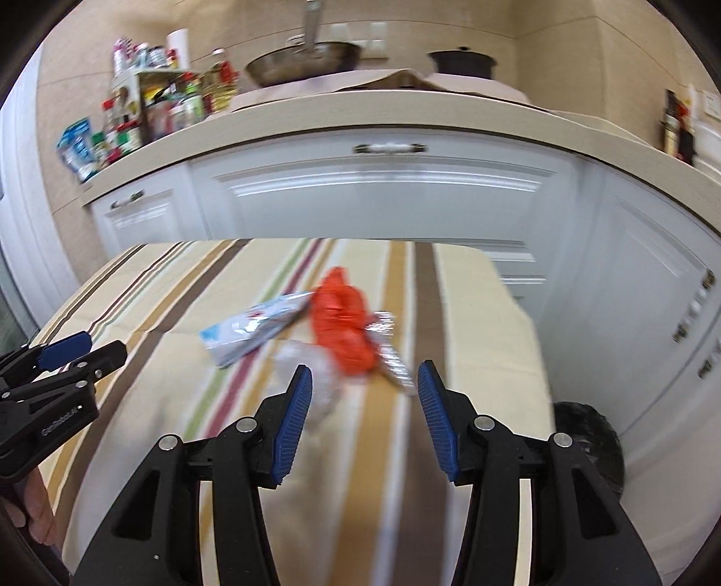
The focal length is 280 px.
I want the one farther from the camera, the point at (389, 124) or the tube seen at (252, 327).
point at (389, 124)

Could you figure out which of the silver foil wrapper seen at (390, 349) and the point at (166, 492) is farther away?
silver foil wrapper seen at (390, 349)

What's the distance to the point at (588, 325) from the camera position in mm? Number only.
446

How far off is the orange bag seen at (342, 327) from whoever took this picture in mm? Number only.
190

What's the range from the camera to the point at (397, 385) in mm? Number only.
196

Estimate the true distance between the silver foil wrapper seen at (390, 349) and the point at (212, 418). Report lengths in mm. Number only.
145

